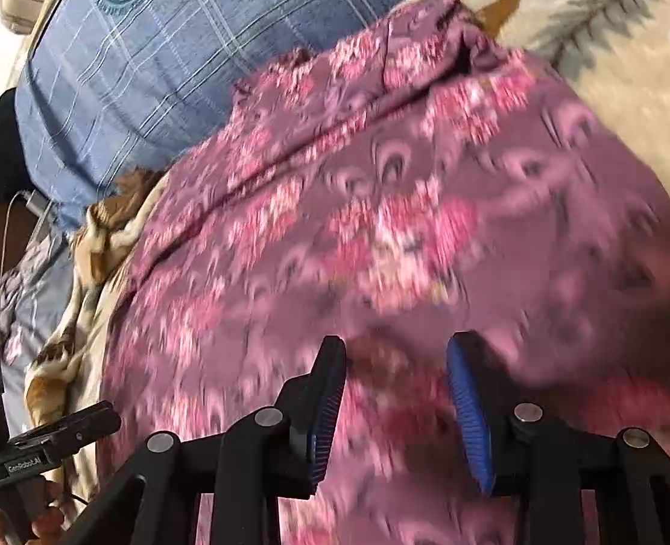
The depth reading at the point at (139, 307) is 27.6 cm.
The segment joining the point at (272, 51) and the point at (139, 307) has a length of 30.1 cm.
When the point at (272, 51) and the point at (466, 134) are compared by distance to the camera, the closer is the point at (466, 134).
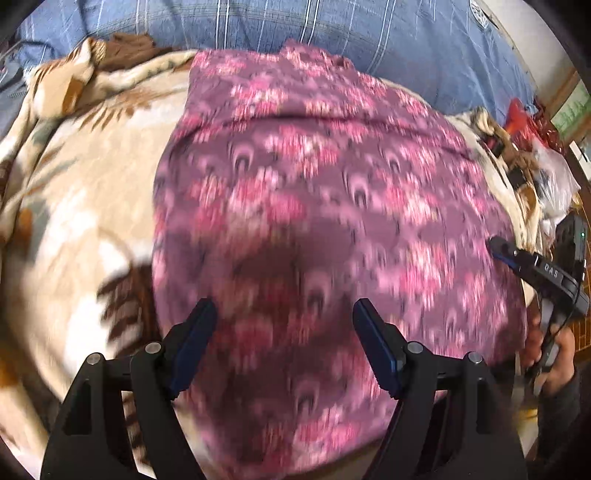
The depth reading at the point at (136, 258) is 11.3 cm.
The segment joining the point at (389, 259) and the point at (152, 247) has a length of 15.0 cm.
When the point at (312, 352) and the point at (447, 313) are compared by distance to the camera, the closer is the point at (312, 352).
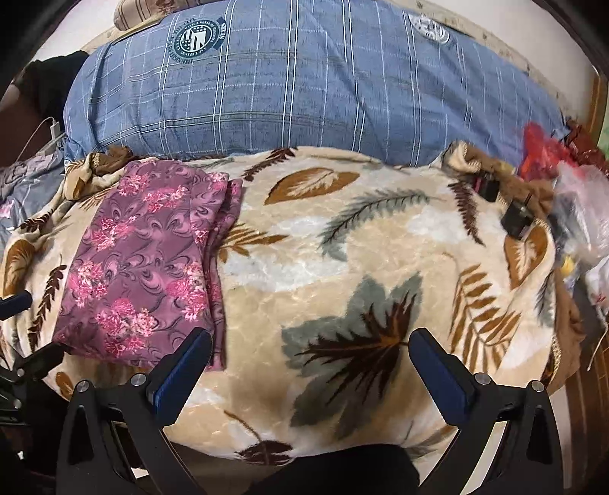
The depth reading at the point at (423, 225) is 27.1 cm.
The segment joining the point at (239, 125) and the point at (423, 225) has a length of 40.4 cm.
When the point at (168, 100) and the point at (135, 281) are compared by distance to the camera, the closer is the point at (135, 281).
